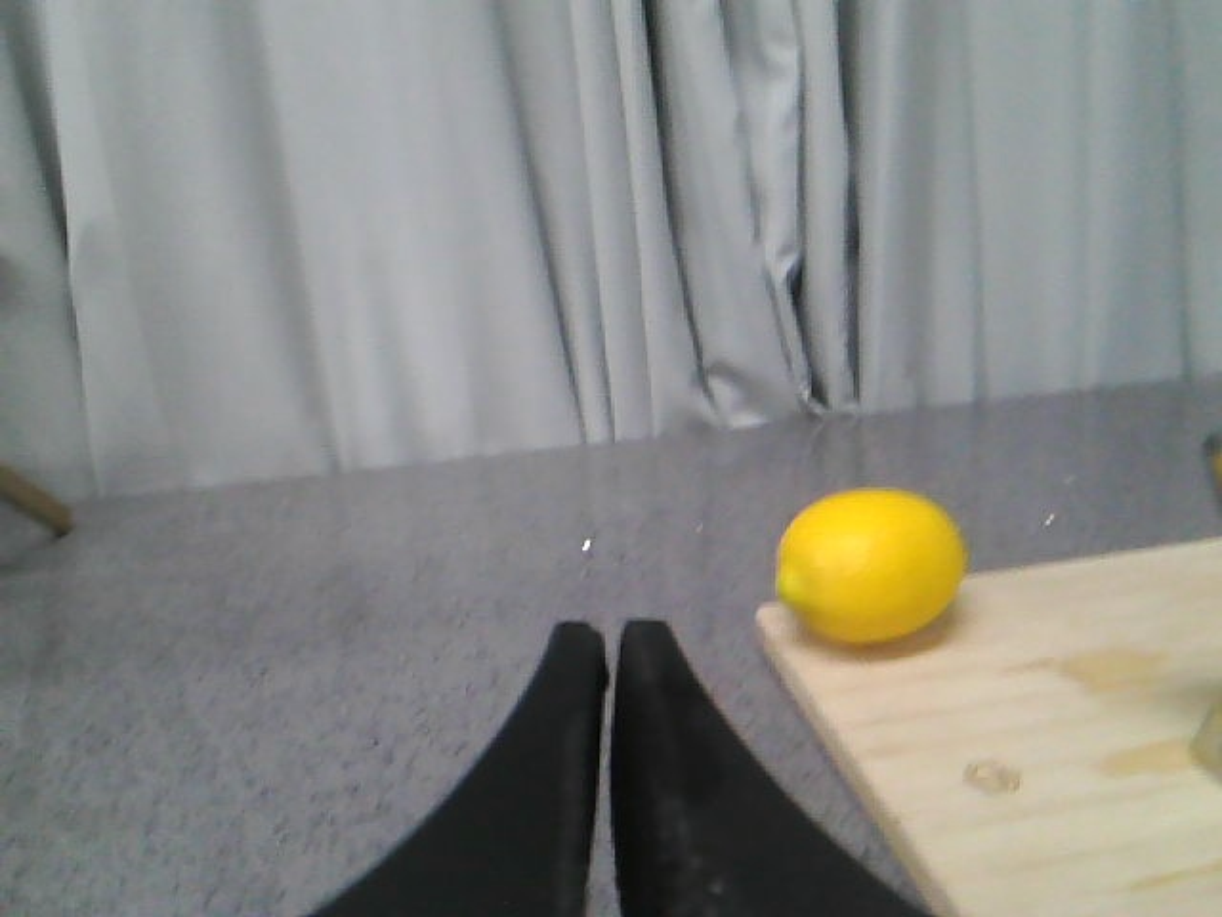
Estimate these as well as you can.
Question: I need the width of the lemon at (871,562).
Answer: Close to 7.7 centimeters.

